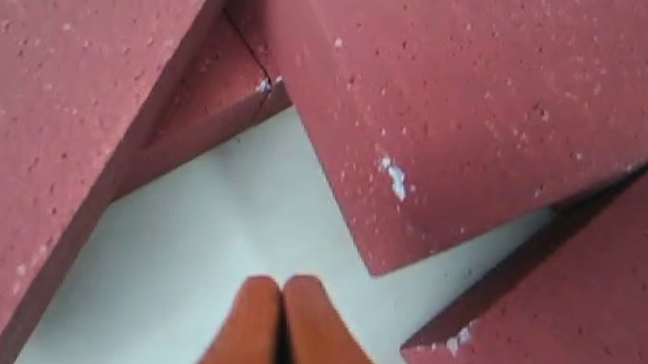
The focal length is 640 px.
Ignoring left-right and up-down, how far ahead of the fingers along the approach axis is the brick at (483,53) (meters)?
Answer:
0.114
Is the gripper more to the left than the brick at (483,53) is? Yes or no?
Answer:
Yes.
